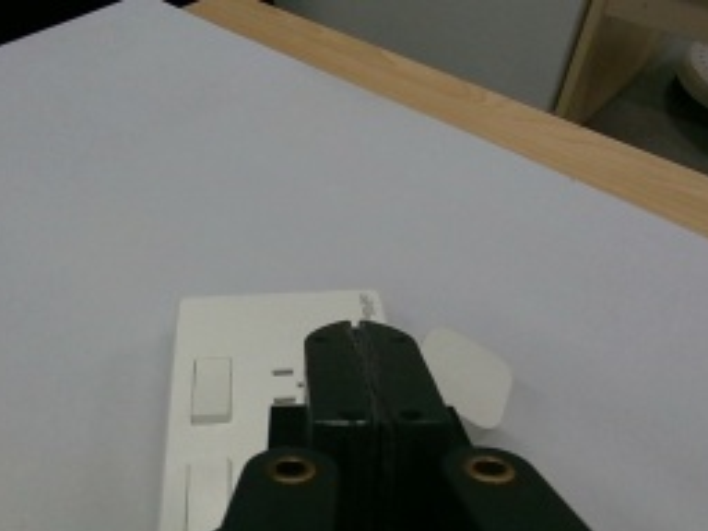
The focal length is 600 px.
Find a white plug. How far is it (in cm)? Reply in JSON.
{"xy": [468, 374], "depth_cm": 21.2}
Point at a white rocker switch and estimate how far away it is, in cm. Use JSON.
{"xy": [211, 385], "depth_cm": 22.2}
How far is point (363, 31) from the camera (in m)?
1.499
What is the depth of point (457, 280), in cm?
29.5
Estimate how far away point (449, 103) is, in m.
0.445
